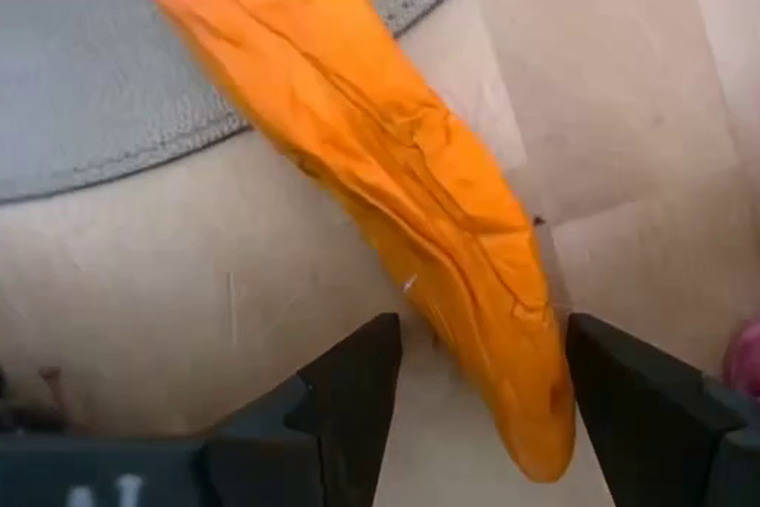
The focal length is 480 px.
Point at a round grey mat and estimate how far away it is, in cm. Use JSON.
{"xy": [112, 94], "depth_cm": 10.4}
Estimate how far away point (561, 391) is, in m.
0.089
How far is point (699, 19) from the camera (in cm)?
10.6
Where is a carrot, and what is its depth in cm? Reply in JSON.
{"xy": [418, 241], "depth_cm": 8.6}
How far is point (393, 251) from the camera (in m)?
0.094
